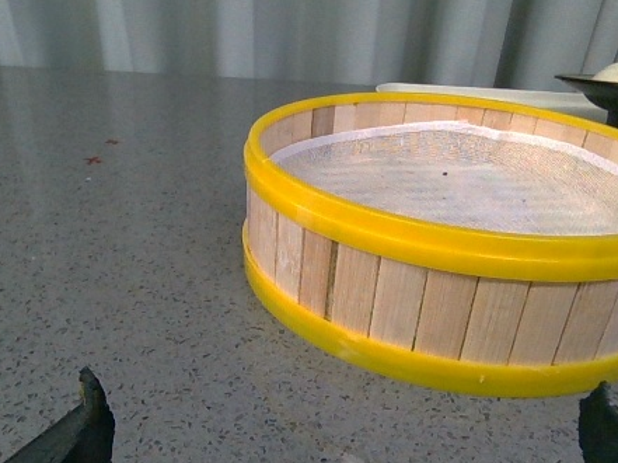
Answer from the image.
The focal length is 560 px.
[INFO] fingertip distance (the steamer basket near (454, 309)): 11.1 cm.
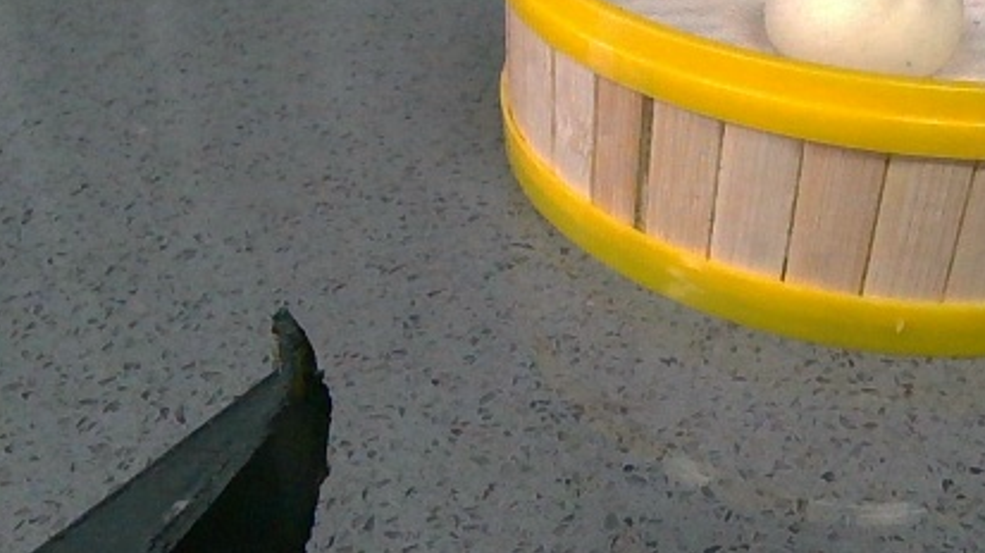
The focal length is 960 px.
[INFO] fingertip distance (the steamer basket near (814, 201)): 10.6 cm.
